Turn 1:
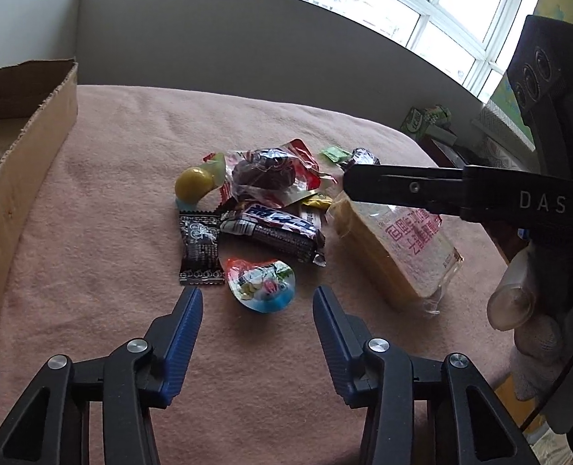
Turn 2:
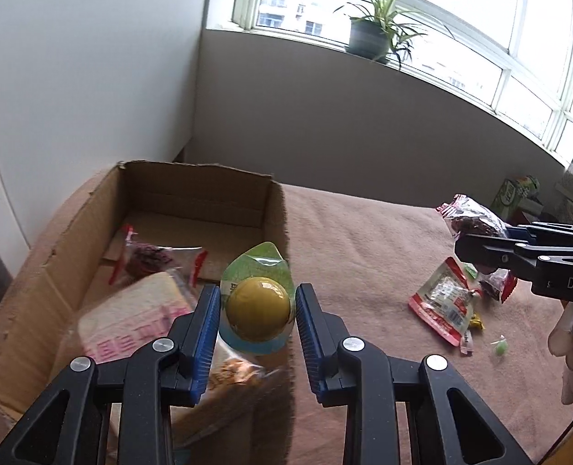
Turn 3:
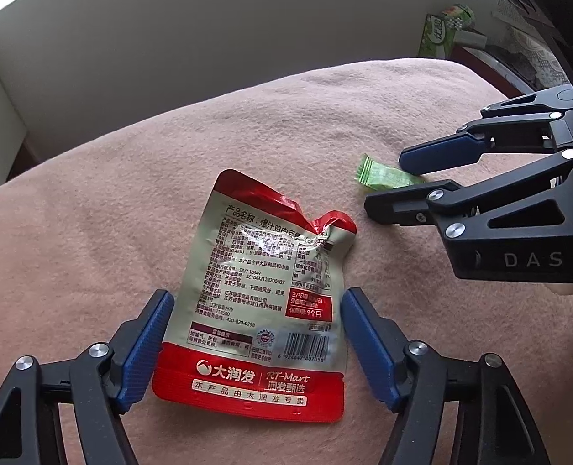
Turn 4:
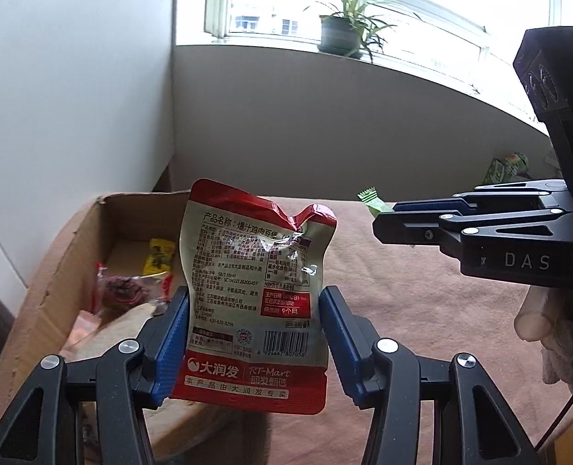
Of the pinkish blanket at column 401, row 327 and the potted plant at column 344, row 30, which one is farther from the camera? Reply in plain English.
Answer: As for the potted plant at column 344, row 30 and the pinkish blanket at column 401, row 327, the farther away is the potted plant.
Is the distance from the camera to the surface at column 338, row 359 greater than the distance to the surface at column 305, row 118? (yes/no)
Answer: No
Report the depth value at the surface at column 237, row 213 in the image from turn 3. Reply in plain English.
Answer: The distance between the lens and the surface at column 237, row 213 in the image from turn 3 is 4.8 inches.
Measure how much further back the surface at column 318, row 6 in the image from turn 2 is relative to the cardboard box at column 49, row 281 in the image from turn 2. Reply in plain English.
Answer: Taking the cardboard box at column 49, row 281 in the image from turn 2 as the reference, the surface at column 318, row 6 in the image from turn 2 is farther away by 36.1 inches.
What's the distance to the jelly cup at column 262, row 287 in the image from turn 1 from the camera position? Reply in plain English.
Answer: The distance between the lens and the jelly cup at column 262, row 287 in the image from turn 1 is 6.2 inches.
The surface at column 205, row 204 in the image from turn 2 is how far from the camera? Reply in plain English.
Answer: The range from the camera to the surface at column 205, row 204 in the image from turn 2 is 10.9 inches.
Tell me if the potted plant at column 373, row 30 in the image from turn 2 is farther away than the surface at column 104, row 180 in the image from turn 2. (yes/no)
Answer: Yes
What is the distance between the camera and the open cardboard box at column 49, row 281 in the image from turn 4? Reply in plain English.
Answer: The open cardboard box at column 49, row 281 in the image from turn 4 lies at roughly 6.3 inches from the camera.
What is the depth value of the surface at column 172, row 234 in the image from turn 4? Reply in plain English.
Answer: Seen from the camera, the surface at column 172, row 234 in the image from turn 4 lies at a depth of 11.2 inches.
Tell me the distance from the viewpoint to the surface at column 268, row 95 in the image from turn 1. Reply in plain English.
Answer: The distance between the lens and the surface at column 268, row 95 in the image from turn 1 is 29.2 inches.
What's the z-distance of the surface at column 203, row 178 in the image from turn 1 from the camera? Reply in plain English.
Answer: The estimated depth of the surface at column 203, row 178 in the image from turn 1 from the camera is 7.4 inches.
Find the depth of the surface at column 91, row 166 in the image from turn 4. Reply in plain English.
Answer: The distance between the lens and the surface at column 91, row 166 in the image from turn 4 is 12.7 inches.
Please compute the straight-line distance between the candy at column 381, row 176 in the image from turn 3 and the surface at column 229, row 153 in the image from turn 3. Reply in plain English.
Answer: The real-world distance between the candy at column 381, row 176 in the image from turn 3 and the surface at column 229, row 153 in the image from turn 3 is approximately 3.6 inches.
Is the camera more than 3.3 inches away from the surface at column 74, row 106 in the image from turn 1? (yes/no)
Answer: Yes
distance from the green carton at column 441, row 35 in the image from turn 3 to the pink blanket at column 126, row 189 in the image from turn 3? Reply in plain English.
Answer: The Euclidean distance from the green carton at column 441, row 35 in the image from turn 3 to the pink blanket at column 126, row 189 in the image from turn 3 measures 33.5 inches.
